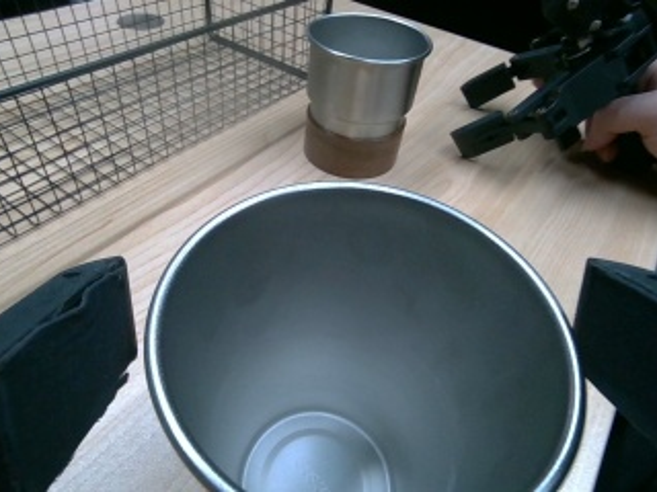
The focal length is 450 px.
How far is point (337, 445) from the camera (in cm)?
16.4
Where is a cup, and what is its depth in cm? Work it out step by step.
Position in the image: (358, 121)
Endpoints: (308, 93), (413, 97)
Span in pixels = √((413 − 308)² + (97 − 93)²) = 105 px
Real span ≈ 6.6 cm
Depth = focal length × real span / span in pixels = 450 × 6.6 / 105 = 28.3 cm
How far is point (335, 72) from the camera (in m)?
0.262
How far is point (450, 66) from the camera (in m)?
0.463
